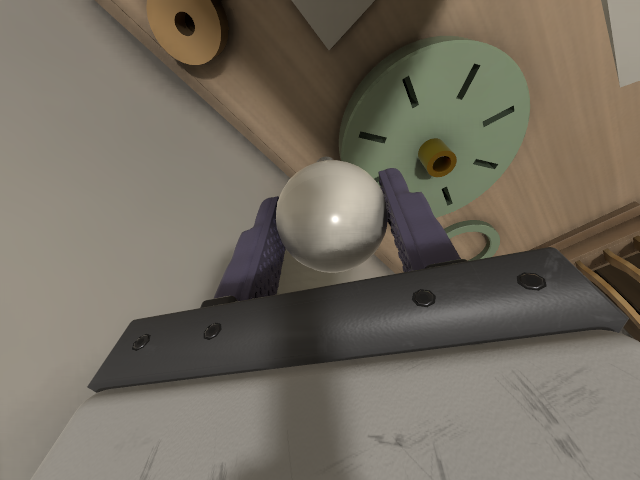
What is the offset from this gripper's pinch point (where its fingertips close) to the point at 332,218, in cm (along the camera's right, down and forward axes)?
(-0.1, 1.4, -4.2)

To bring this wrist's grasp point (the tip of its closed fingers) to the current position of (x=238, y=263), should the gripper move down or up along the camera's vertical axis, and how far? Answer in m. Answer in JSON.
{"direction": "down", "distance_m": 0.032}

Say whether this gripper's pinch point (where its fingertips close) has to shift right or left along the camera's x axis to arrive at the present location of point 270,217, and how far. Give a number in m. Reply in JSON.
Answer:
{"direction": "left", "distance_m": 0.030}

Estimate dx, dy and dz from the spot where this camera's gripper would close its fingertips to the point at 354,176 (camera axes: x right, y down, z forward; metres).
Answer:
(0.008, -0.004, -0.035)

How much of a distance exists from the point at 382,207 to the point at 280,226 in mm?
46

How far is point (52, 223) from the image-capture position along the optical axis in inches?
4.78

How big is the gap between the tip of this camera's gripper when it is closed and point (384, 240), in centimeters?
28.4

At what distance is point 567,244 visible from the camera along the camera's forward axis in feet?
1.385

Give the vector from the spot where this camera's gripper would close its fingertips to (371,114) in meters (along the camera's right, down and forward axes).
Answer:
(0.043, -0.098, 0.110)

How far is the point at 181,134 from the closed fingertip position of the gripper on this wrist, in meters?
0.156

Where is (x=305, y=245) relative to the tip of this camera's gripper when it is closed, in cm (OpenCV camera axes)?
(-1.2, 2.5, -3.5)

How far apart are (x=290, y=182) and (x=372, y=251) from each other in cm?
4.9

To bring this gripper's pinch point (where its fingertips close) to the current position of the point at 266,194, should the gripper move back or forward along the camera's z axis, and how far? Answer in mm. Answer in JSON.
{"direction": "forward", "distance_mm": 129}

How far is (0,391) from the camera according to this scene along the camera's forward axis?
0.283ft

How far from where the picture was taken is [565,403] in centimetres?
3.8

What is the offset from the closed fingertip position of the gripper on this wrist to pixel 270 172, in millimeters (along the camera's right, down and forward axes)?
(-63, -55, 162)

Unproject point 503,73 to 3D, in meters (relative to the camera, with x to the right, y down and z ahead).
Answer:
(0.162, -0.147, 0.241)

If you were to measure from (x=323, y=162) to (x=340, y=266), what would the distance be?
4.8cm

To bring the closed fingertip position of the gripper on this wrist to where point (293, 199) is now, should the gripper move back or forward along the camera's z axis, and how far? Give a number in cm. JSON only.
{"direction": "back", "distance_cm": 3.5}

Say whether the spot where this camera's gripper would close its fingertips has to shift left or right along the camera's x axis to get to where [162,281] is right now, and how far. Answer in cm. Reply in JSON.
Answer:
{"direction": "left", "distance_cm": 9.1}
